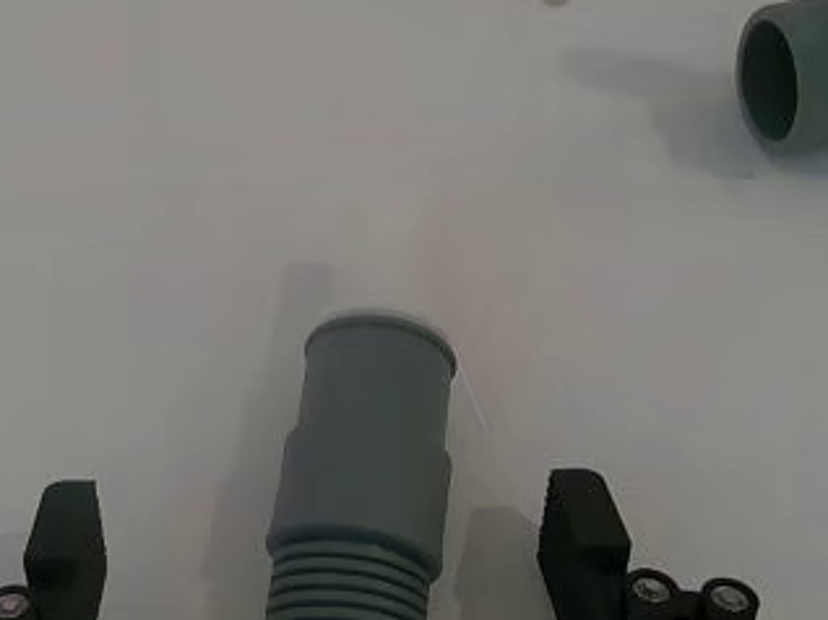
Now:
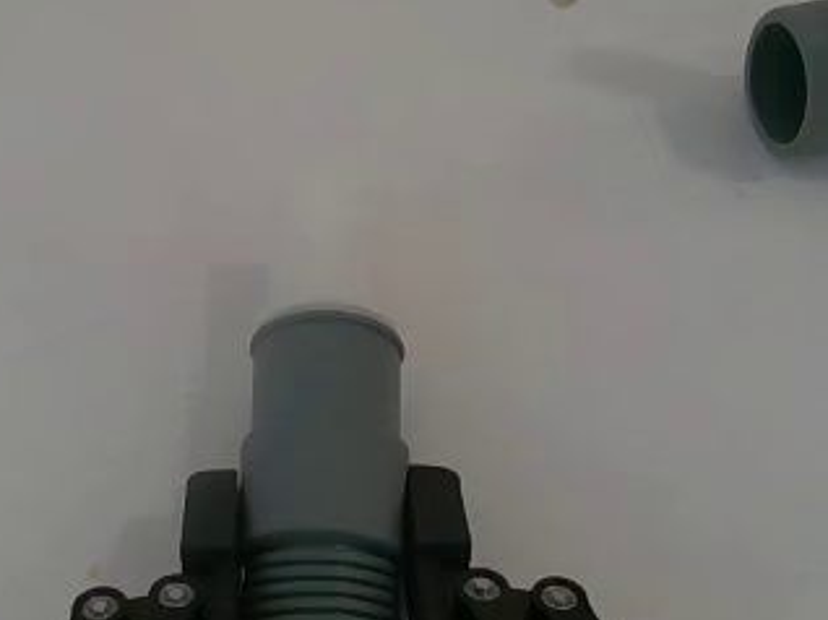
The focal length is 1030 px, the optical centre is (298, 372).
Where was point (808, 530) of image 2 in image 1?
[804, 525]
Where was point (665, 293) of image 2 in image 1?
[660, 291]
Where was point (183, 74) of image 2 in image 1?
[180, 80]
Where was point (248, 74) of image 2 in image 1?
[244, 79]
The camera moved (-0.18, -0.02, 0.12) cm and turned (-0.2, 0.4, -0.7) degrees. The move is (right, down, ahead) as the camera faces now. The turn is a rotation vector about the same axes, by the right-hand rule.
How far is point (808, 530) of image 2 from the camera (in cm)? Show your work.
Match in image 1: (804, 525)
Lens distortion: small
Without the rotation = (804, 525) rotated by (0.2, -0.4, 0.7) degrees = (793, 527)
Disparity in x = 793 - 808 = -15 px
Pixels from centre = 793 - 298 = 495 px
Depth = (focal length × move right - pixels from centre × move ahead) / disparity = (1030 × (-0.18) - 495 × 0.12) / (-15) = (-185.4 - 59.4) / (-15) = -244.8 / (-15) = 16.3 cm
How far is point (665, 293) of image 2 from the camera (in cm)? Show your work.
Match in image 1: (660, 291)
Lens distortion: small
Without the rotation = (660, 291) rotated by (0.2, -0.4, 0.7) degrees = (653, 292)
Disparity in x = 653 - 665 = -12 px
Pixels from centre = 653 - 298 = 355 px
Depth = (focal length × move right - pixels from centre × move ahead) / disparity = (1030 × (-0.18) - 355 × 0.12) / (-12) = (-185.4 - 42.6) / (-12) = -228 / (-12) = 19.0 cm
